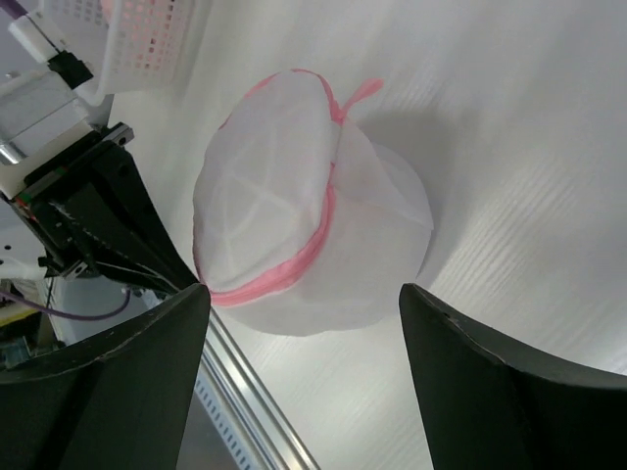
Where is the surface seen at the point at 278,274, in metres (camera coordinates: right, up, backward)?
(-0.017, -0.018, -0.194)

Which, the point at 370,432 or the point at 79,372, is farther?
the point at 370,432

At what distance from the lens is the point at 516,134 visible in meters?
0.253

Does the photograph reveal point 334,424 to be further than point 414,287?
Yes

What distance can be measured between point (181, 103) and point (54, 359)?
1.662 feet

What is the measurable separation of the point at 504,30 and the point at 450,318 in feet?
0.772

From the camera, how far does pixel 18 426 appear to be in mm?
53

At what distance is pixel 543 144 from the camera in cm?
24.3

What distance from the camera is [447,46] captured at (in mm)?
278

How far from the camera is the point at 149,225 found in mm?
251

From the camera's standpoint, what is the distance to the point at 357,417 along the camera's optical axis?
36.5 cm

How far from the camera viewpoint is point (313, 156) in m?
0.184

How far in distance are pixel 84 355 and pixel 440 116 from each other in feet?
0.912

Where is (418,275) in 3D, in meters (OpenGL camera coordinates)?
(0.085, -0.030, -0.309)

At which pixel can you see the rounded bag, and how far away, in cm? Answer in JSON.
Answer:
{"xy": [313, 215], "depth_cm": 18.2}

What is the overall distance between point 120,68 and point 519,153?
0.434 metres

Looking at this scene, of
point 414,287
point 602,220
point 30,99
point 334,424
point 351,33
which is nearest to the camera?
point 414,287

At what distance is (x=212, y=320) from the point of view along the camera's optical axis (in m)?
0.514
